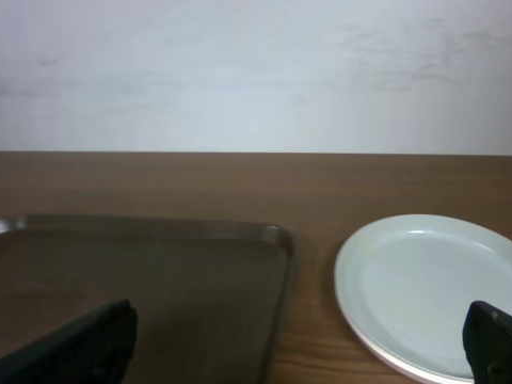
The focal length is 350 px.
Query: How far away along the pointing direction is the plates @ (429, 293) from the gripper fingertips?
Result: 0.179 metres or so.
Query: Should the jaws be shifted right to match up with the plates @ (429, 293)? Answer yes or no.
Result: yes
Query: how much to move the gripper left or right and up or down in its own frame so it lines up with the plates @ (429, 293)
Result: You'd move 0.120 metres to the right and 0.147 metres down.
